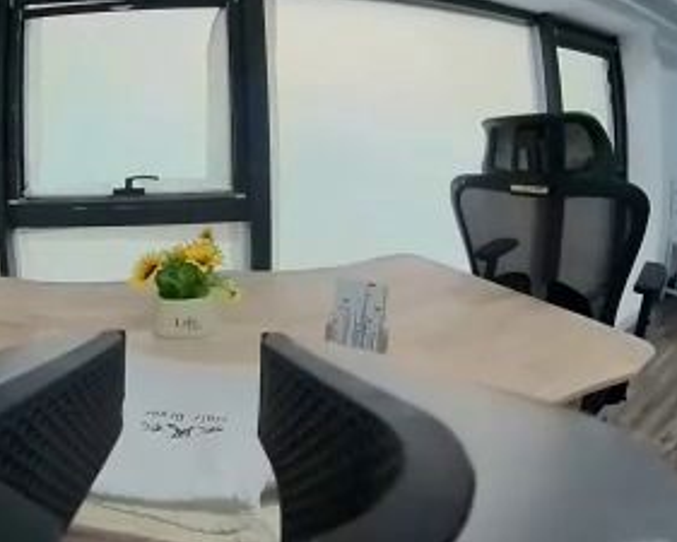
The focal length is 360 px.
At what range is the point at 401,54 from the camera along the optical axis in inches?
55.82

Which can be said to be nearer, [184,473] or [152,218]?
[184,473]

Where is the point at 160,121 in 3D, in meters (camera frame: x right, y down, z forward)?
(-0.598, -0.506, 1.079)

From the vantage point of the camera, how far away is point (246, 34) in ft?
3.393

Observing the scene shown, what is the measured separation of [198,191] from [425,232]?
995 mm

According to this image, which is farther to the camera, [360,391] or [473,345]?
[473,345]

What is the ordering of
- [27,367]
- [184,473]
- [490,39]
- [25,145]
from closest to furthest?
[27,367], [184,473], [25,145], [490,39]

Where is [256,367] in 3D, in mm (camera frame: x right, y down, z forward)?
(-126, 161, 611)

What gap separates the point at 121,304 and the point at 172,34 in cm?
94.6

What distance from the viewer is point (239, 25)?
103.2cm

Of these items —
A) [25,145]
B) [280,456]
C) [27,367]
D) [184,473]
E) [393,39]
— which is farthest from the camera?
[393,39]

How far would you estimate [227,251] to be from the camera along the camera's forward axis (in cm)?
131.9

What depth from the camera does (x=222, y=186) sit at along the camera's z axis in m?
1.248

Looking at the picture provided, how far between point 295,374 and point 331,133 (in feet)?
4.484

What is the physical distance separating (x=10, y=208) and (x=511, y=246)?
153.7 centimetres

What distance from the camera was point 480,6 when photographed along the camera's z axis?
1504 mm

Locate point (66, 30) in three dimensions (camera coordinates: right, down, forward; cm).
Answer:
(-88.3, -80.0, 80.3)

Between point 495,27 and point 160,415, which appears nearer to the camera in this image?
point 160,415

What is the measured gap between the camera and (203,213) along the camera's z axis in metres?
1.193

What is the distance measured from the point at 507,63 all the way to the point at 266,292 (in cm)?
169.7

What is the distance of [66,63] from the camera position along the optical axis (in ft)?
2.786

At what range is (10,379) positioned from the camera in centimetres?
6.7

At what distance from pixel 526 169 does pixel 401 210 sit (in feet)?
2.432
